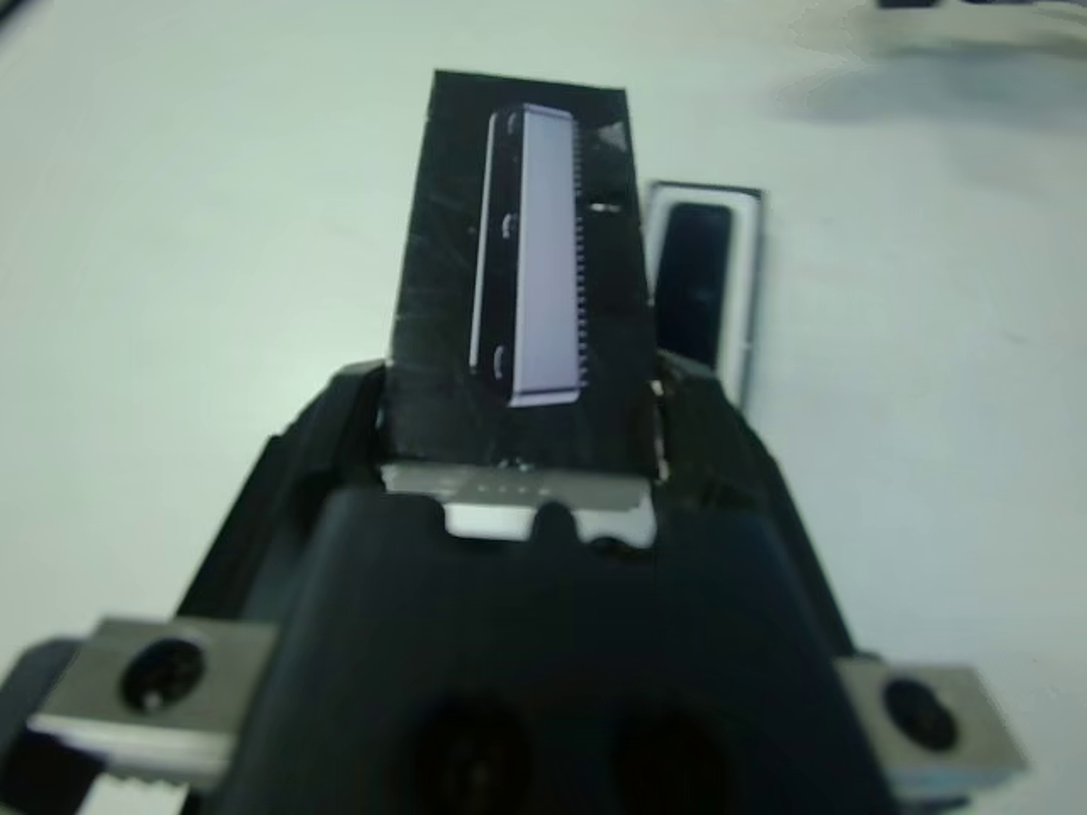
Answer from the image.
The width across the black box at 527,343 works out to 2 in.
